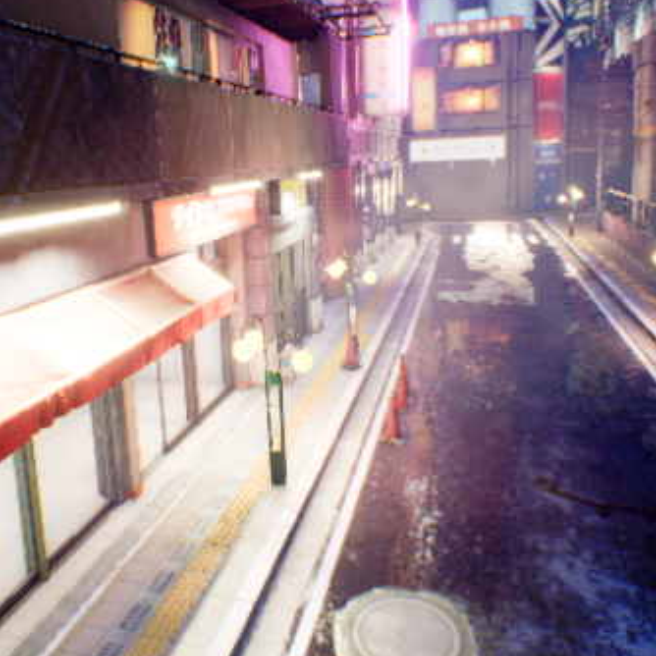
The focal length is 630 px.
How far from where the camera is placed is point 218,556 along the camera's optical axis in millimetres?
7536

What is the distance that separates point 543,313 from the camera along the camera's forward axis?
727 inches

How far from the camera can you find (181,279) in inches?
328

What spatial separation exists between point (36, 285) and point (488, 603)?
5684 millimetres

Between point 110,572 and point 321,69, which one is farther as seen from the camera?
point 321,69

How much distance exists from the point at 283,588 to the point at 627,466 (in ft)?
18.3

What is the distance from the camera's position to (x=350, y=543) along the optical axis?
816cm

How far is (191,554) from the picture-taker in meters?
7.59

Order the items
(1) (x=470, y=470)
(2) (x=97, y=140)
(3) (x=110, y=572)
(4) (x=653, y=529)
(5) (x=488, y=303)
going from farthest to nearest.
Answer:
(5) (x=488, y=303)
(1) (x=470, y=470)
(4) (x=653, y=529)
(3) (x=110, y=572)
(2) (x=97, y=140)

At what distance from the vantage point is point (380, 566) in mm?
7726

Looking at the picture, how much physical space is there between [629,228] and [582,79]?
29319mm

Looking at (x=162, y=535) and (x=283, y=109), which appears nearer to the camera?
(x=162, y=535)

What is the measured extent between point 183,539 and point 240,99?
18.5ft

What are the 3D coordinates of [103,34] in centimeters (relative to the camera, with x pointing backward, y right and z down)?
(-708, -273, -357)

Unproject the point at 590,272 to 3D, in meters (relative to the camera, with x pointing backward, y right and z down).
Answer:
(-23.47, 9.42, -2.16)

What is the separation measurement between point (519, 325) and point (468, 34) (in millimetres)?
29704

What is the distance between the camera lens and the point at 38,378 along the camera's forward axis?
524cm

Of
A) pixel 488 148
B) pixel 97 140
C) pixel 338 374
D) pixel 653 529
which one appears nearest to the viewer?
pixel 97 140

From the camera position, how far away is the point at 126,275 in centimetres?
740

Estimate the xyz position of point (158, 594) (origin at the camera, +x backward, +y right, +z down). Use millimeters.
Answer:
(-6953, -1834, 2790)

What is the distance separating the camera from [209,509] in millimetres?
8500

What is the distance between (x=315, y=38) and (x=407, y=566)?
11691 mm

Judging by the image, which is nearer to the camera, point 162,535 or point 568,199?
point 162,535
